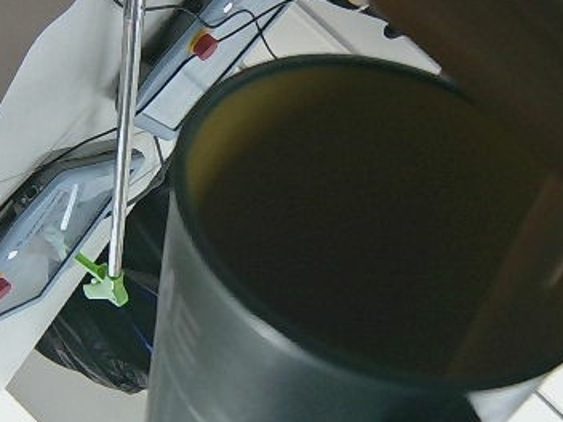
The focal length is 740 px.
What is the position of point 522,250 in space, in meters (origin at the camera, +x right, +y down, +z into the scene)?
(0.042, 0.007, 0.129)

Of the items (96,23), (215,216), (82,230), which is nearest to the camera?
(215,216)

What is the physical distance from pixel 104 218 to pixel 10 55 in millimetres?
696

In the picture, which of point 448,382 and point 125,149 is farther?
point 125,149

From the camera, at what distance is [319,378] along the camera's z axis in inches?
4.25

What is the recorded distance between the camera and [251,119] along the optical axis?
136 millimetres

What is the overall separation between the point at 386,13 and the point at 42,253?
92.6 centimetres

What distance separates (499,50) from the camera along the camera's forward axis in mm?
107

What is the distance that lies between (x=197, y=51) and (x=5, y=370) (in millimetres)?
900

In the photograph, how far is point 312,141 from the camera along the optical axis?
0.487ft

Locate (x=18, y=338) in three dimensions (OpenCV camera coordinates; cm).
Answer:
(-47.2, 22.9, 133.8)

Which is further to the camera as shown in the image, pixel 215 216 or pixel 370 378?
pixel 215 216

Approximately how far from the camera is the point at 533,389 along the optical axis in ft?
0.368

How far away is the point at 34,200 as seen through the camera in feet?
2.774

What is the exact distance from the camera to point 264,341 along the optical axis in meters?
0.108

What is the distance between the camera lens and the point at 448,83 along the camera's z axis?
0.462 ft

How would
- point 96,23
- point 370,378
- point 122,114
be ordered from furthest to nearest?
point 122,114, point 96,23, point 370,378

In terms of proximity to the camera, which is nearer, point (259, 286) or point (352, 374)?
point (352, 374)

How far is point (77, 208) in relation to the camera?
0.971 meters

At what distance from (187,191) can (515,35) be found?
0.054 m

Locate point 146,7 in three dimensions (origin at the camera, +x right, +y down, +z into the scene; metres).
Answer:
(-0.135, -0.204, 0.748)

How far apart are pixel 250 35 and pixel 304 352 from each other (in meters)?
0.926

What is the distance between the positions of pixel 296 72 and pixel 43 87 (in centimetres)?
63.0
